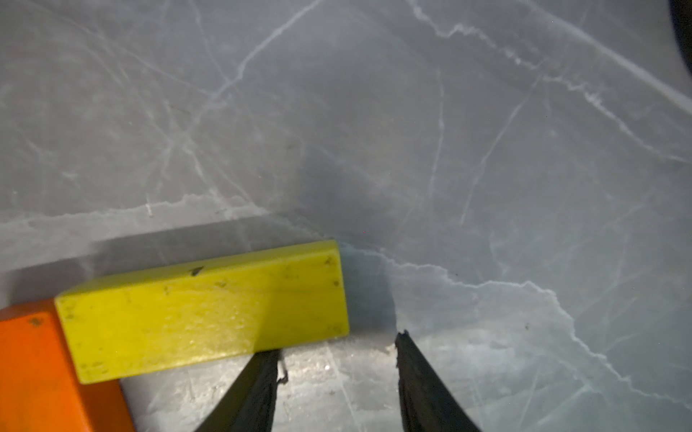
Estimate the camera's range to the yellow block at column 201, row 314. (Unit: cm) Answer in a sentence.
Measured from the camera, the yellow block at column 201, row 314 is 7.9 cm away.
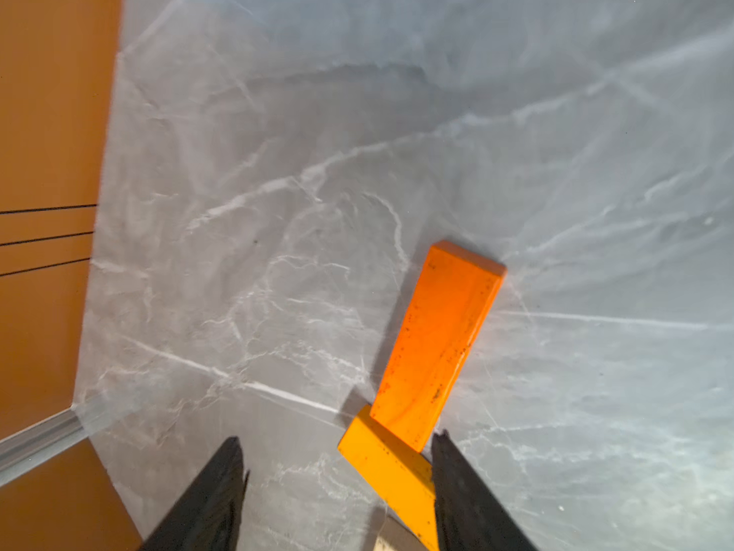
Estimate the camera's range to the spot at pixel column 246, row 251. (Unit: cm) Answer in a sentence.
Measured from the camera, the spot at pixel column 246, row 251 is 21.6 cm away.
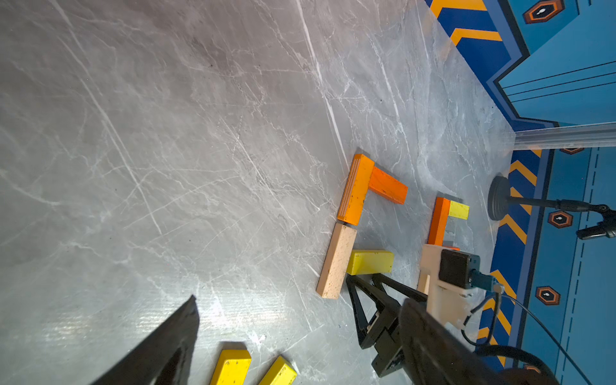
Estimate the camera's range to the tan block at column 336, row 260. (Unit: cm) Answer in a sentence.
Measured from the camera, the tan block at column 336, row 260 is 27.5 cm away.
